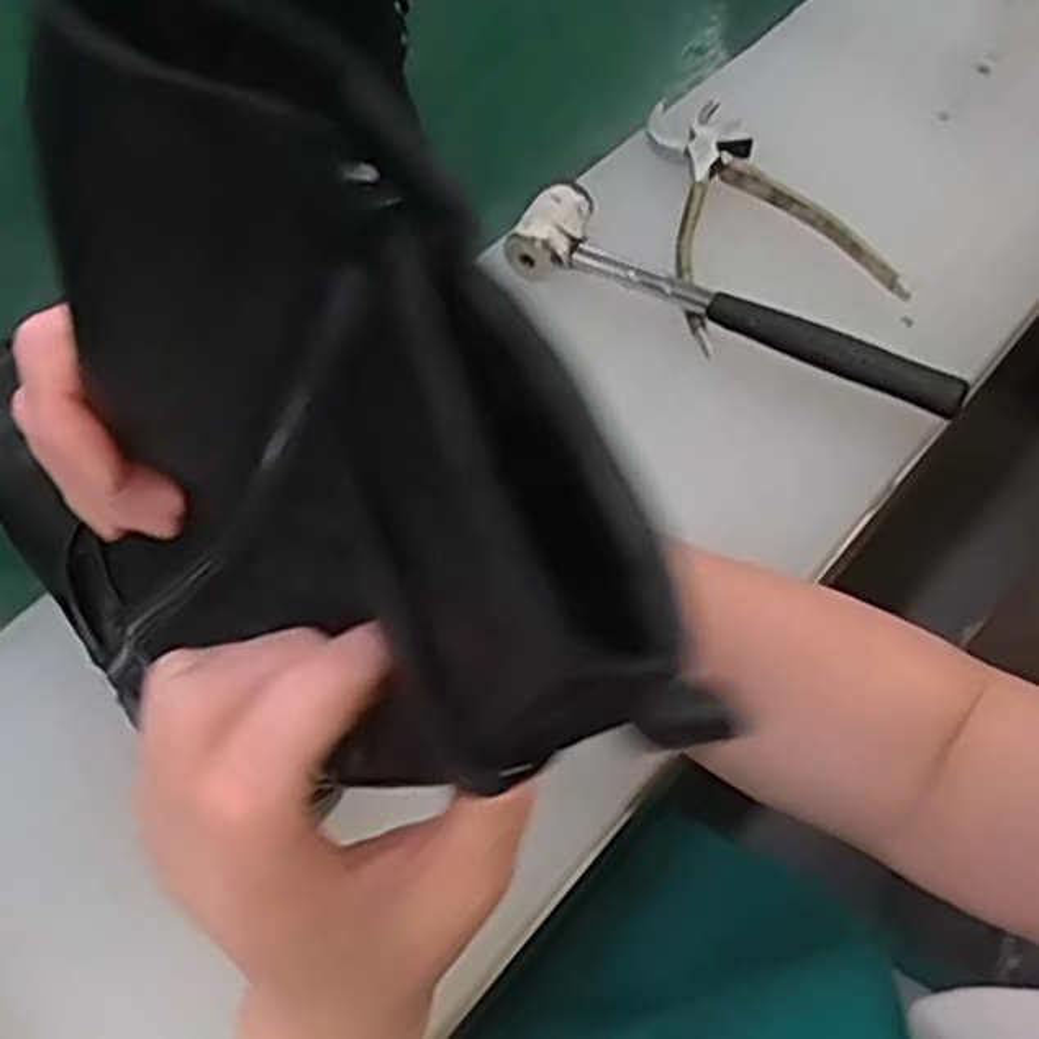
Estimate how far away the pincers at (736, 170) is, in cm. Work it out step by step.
Edges: (647, 119), (709, 351)
Real size across the line of sight: about 13.2 cm
Apparent size = sqrt((709 - 647)^2 + (351 - 119)^2) = 240 px
Focal length: about 1050 px
Distance = focal length * real size / apparent size = 1050 * 13.2 / 240 = 57.8 cm
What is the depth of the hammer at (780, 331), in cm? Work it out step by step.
Edges: (512, 228), (968, 385)
Real size across the line of sight: about 24.5 cm
Apparent size = sqrt((968 - 512)^2 + (385 - 228)^2) = 482 px
Distance = focal length * real size / apparent size = 1050 * 24.5 / 482 = 53.4 cm
